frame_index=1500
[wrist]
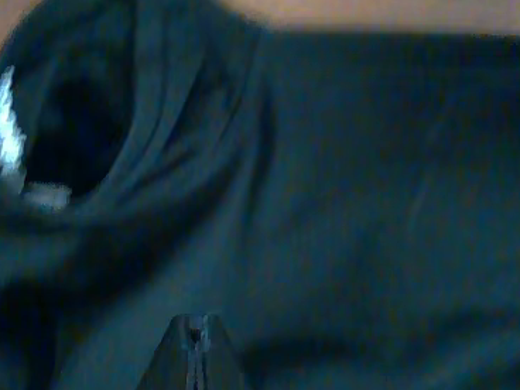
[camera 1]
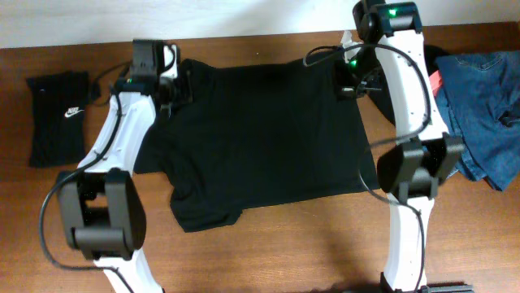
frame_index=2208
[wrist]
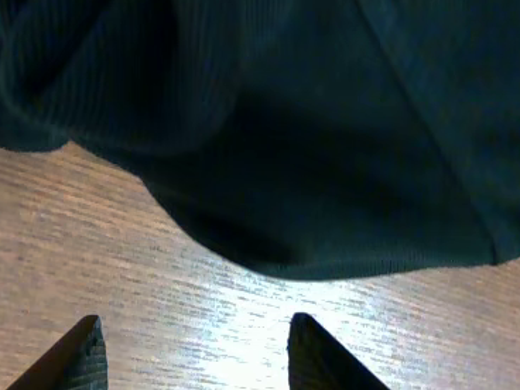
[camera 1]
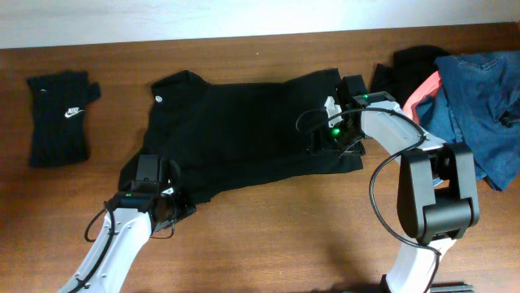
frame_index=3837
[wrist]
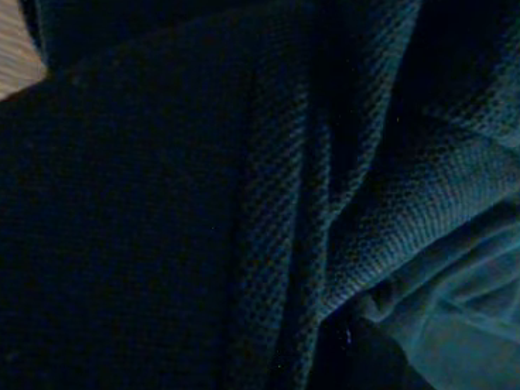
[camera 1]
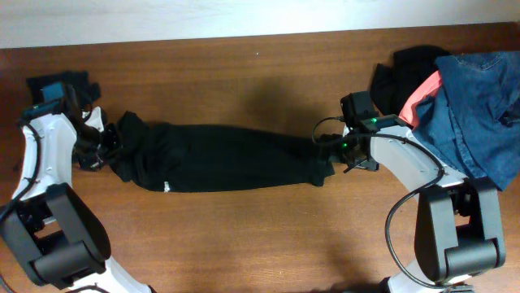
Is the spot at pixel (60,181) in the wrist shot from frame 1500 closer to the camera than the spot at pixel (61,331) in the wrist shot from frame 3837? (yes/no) no
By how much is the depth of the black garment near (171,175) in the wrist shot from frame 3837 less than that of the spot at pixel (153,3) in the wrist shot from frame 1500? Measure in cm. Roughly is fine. 14 centimetres
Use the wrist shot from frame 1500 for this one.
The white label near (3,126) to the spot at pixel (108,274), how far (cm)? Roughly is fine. 8 centimetres
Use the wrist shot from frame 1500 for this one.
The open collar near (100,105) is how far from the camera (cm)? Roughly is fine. 20 centimetres
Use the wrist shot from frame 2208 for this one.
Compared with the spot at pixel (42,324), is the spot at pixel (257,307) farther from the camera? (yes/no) yes
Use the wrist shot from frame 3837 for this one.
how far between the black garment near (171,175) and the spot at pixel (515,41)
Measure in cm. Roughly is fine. 9 centimetres
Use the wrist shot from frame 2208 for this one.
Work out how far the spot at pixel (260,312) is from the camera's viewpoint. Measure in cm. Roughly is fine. 14 centimetres
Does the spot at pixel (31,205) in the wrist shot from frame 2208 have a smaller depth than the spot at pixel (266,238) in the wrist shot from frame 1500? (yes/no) yes
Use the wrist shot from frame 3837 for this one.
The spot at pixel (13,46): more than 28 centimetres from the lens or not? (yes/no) no
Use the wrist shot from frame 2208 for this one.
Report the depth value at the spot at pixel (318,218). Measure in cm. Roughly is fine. 13 centimetres
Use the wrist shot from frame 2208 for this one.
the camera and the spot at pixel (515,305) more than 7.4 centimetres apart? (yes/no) yes
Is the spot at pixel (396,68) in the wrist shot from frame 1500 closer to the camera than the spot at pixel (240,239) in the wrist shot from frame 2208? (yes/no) no
